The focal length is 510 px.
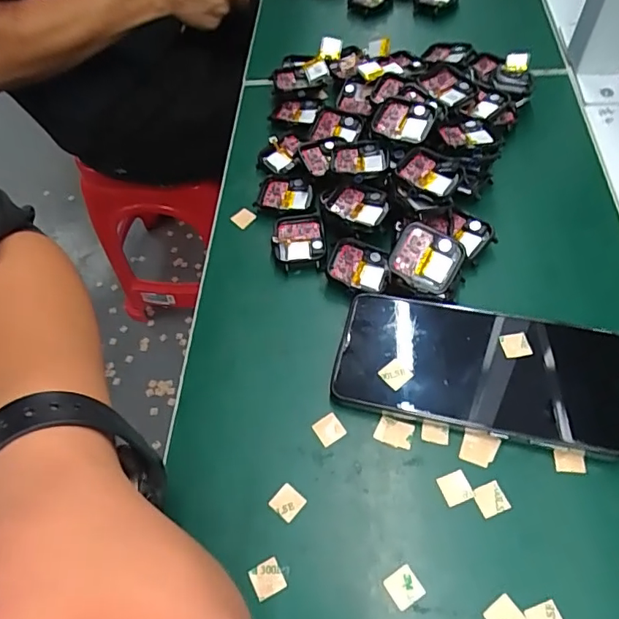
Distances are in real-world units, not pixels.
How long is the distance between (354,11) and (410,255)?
1.142ft

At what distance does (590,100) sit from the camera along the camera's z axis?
1.426ft

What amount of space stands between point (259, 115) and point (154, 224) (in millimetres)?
968

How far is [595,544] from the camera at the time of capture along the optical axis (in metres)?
0.257

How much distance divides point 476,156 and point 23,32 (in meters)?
0.507

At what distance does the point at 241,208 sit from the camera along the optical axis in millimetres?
401

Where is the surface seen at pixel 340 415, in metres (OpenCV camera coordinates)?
(0.019, 0.063, 0.303)

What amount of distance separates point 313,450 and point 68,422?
147 mm

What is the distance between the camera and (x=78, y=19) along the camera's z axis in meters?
0.553

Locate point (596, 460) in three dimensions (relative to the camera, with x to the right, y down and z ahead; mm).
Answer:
(154, 81, 276)

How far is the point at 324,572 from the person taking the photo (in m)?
0.259

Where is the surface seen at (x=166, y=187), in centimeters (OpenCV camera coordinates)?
(-24.6, -20.9, 87.5)

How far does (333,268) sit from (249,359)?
0.084 metres

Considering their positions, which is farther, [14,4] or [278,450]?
[14,4]

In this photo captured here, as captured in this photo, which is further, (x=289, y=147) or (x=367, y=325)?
(x=289, y=147)

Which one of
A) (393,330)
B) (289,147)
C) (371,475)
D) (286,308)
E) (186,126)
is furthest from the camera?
(186,126)

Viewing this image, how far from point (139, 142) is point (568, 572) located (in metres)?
0.754

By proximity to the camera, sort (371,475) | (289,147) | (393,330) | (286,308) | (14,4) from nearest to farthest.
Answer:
1. (371,475)
2. (393,330)
3. (286,308)
4. (289,147)
5. (14,4)

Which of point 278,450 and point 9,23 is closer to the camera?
point 278,450

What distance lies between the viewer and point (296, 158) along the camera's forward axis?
40.0 centimetres

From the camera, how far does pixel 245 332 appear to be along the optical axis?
346 millimetres

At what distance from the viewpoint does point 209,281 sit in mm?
374

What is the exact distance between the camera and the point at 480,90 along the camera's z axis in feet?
1.332
